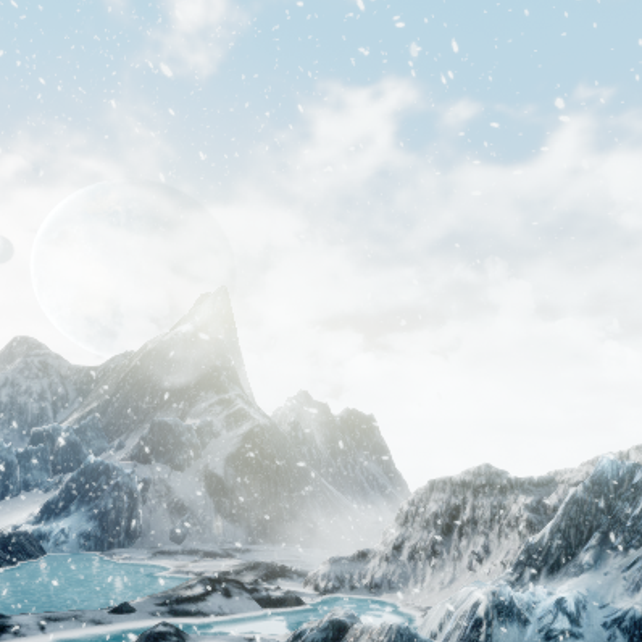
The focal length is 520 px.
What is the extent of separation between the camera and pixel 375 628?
911 cm

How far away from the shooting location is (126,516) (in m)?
34.7

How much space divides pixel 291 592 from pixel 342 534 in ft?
90.5

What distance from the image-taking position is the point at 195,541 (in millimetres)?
35353

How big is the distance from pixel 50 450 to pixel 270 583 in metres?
37.5

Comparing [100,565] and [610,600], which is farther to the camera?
[100,565]

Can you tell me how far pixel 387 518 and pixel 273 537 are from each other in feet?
120

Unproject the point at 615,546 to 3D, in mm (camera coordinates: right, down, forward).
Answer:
(8619, 6774, 15965)

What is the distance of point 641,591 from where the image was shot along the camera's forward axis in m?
13.8

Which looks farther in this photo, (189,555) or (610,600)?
(189,555)

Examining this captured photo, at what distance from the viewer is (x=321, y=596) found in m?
19.1

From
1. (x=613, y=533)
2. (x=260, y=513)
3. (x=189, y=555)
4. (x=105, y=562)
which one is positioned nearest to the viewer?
(x=613, y=533)

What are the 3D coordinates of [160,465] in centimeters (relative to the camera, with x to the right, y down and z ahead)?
(-1376, 1248, 4265)

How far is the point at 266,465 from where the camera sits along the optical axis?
146 ft

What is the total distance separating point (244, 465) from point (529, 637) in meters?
34.0

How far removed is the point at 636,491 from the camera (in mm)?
17480

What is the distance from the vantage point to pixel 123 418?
56905 millimetres

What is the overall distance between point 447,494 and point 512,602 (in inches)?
413

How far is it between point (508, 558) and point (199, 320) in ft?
198

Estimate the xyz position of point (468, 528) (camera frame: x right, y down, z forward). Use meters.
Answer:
(5.90, 8.61, 21.56)

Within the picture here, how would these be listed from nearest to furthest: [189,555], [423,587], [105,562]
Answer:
[423,587], [105,562], [189,555]

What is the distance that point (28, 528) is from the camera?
98.1ft
